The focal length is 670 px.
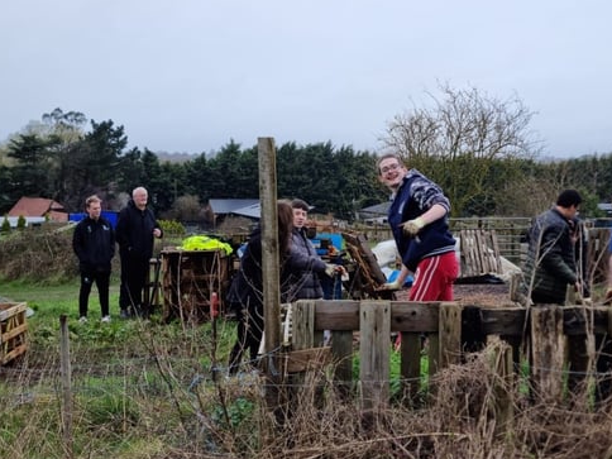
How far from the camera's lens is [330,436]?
3.24m

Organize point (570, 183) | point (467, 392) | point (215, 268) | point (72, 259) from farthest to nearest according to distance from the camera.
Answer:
point (570, 183)
point (72, 259)
point (215, 268)
point (467, 392)

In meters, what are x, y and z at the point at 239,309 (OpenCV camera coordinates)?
(-0.56, 0.68, 5.77)

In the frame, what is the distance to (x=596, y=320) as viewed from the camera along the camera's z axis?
344 centimetres

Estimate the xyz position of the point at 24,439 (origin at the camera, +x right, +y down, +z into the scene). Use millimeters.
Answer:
(-1481, 1105, 3602)

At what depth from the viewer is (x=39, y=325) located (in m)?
9.21

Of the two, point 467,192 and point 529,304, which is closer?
point 529,304

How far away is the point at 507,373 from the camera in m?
3.35

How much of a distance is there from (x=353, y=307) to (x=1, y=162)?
54537 millimetres

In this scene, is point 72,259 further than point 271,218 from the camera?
Yes

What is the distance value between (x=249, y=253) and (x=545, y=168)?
80.1 feet

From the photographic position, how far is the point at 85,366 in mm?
6687

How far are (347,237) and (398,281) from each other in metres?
4.19

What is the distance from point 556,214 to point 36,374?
509 cm

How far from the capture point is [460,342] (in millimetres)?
3505

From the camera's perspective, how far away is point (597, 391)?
3.40 m

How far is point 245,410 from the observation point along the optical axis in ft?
12.5

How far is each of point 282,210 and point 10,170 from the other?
4944 cm

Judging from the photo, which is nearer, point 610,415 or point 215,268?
point 610,415

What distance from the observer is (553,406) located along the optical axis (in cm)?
318

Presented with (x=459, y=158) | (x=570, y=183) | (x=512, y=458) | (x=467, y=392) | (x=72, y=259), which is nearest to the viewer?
(x=512, y=458)

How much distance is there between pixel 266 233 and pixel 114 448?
1728 millimetres

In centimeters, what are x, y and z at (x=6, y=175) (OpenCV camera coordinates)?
(-2189, -399, 4992)
